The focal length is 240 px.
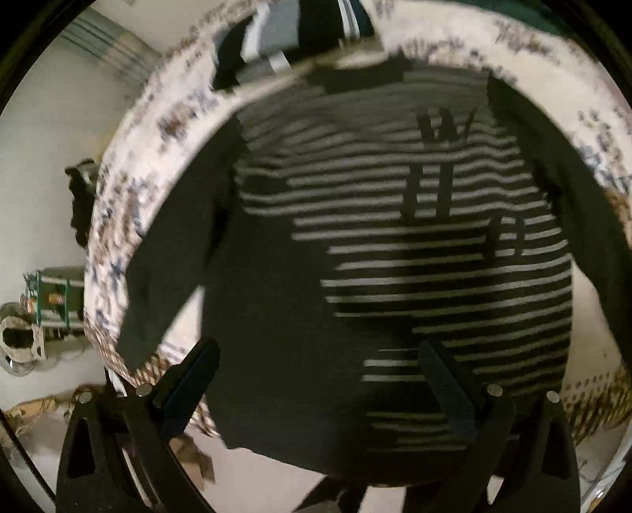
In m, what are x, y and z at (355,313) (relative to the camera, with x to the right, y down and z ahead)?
(0.035, 0.044, 0.227)

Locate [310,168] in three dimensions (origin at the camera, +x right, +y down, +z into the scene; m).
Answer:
(-0.009, -0.111, 0.259)

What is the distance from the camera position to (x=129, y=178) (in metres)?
0.42

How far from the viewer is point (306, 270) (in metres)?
0.25

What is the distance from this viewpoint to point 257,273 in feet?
0.87

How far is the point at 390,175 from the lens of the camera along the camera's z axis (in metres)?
0.23

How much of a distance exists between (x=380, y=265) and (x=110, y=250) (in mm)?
592

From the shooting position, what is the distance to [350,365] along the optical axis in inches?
8.72

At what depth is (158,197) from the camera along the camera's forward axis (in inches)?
14.02

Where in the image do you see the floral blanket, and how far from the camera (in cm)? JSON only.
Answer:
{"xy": [130, 205], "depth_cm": 39.7}

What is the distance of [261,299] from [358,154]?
0.628 ft

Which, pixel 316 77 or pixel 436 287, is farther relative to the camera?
pixel 316 77

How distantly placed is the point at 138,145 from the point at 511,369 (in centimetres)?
81.3

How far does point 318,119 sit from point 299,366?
0.29 m

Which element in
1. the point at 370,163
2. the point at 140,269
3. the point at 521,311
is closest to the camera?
the point at 521,311

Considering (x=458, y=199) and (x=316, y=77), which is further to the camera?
(x=316, y=77)

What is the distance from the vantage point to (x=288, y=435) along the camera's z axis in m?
0.23

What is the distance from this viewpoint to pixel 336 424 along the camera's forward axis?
21.7 centimetres
